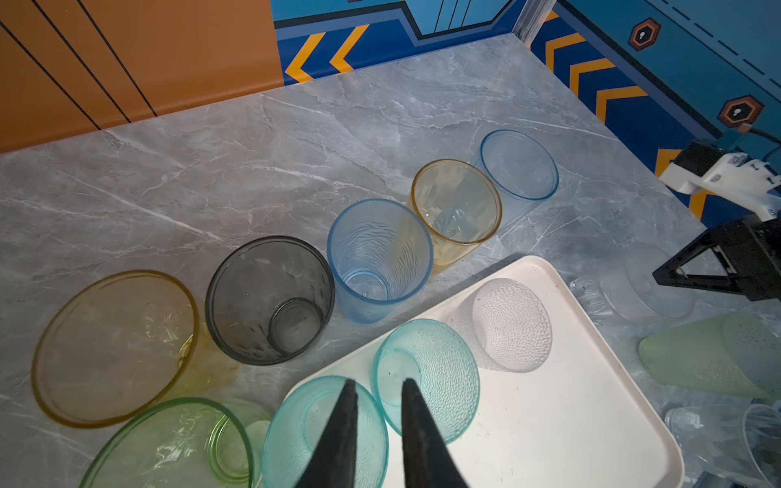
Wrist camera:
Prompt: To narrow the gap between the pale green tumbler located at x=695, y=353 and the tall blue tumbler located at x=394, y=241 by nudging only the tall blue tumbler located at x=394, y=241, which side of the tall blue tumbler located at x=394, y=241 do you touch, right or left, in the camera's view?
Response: left

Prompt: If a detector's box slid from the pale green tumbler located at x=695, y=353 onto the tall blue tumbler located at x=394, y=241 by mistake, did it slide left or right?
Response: left

